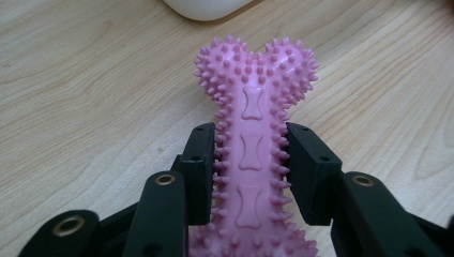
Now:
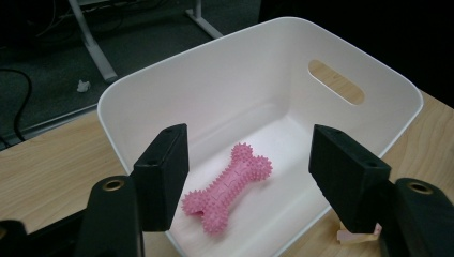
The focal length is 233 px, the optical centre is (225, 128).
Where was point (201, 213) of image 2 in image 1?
out of view
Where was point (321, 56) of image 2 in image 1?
out of view
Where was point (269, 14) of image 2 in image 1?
out of view
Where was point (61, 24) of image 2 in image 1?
out of view
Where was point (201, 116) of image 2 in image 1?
out of view
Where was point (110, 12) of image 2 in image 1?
out of view
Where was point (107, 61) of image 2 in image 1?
out of view
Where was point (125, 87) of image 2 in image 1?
out of view
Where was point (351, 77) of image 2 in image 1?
out of view
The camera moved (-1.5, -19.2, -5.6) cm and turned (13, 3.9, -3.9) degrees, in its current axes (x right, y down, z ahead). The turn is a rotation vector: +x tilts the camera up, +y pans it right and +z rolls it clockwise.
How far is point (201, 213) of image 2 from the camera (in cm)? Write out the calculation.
Same point in image 1: out of view, so can't triangulate
Depth by eye ≈ 25.9 cm
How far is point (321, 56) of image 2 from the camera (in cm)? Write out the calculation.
Same point in image 1: out of view, so can't triangulate
Depth by eye ≈ 28.3 cm
